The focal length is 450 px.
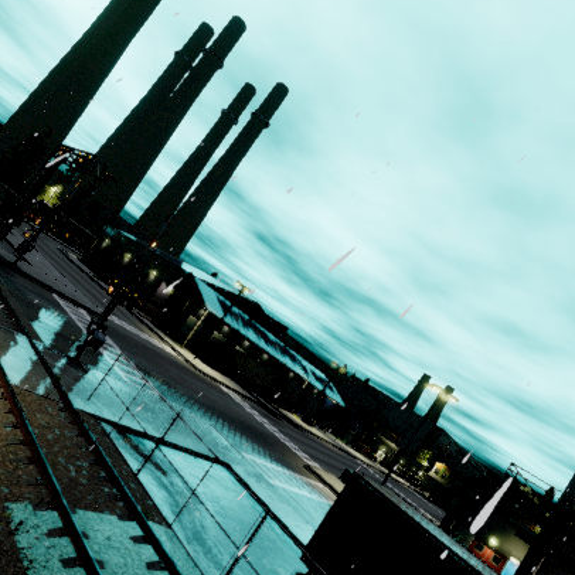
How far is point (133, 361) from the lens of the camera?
28051mm

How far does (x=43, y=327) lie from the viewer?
70.2ft

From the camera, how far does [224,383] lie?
154 ft

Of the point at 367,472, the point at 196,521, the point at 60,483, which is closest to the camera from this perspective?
the point at 60,483

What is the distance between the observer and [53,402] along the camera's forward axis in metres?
13.2

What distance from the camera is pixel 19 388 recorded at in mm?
12495

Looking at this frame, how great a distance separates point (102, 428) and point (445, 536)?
10738 millimetres

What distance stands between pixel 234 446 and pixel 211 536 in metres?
10.1

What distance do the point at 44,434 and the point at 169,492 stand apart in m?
4.17

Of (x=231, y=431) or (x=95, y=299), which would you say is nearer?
(x=231, y=431)

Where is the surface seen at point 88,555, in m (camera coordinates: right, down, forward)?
(-3.45, 4.66, 7.41)

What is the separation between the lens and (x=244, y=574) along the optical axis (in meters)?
12.1

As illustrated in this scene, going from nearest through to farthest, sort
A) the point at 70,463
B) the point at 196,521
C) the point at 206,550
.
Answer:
the point at 70,463, the point at 206,550, the point at 196,521

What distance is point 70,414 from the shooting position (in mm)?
13159

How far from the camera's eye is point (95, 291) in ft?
170

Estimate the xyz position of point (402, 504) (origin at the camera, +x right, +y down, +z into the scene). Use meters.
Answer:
(3.26, 6.27, 12.90)

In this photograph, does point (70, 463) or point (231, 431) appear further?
point (231, 431)

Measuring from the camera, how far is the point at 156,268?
62405mm

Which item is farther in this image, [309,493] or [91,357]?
[309,493]

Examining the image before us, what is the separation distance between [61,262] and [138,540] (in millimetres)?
54830

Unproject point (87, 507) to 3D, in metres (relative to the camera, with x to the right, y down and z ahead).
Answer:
(-4.25, 4.69, 9.11)

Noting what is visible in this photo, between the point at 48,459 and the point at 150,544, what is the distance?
9.98ft

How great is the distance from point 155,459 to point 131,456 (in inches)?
77.5
